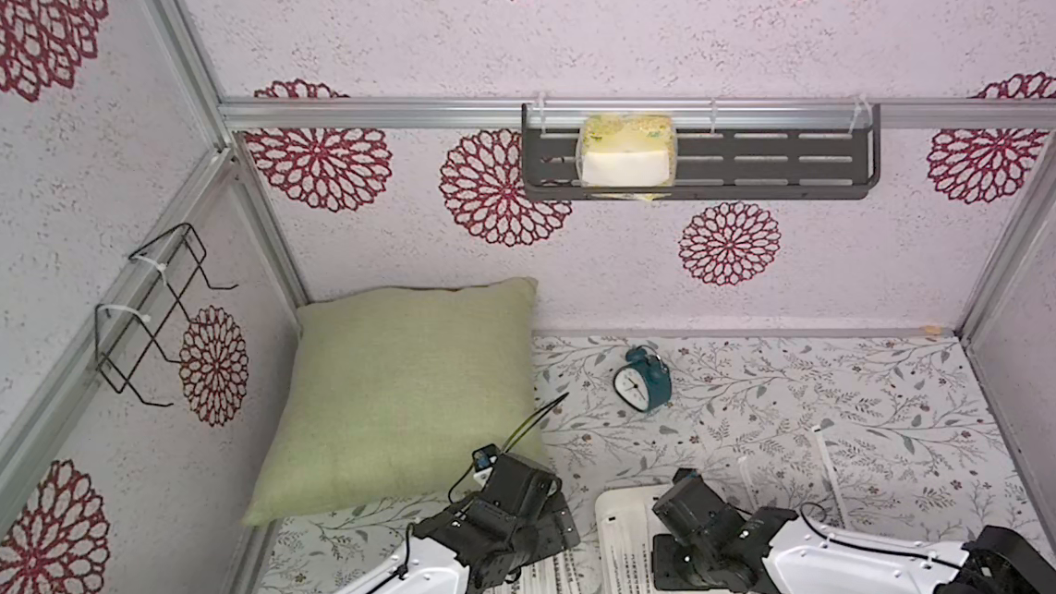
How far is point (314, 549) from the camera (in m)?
0.977
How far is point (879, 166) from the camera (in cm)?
92.5
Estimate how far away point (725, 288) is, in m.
1.233
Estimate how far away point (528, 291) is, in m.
1.176
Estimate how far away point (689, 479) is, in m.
0.721
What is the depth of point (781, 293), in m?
1.234
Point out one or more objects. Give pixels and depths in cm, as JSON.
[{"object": "yellow sponge block", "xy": [628, 152], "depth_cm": 92.2}, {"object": "teal alarm clock", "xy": [644, 379], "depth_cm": 108.1}]
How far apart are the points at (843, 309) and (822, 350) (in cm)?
10.3
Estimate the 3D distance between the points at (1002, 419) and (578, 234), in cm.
79.2
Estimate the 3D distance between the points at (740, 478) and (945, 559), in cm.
53.9
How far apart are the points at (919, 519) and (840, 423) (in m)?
0.195
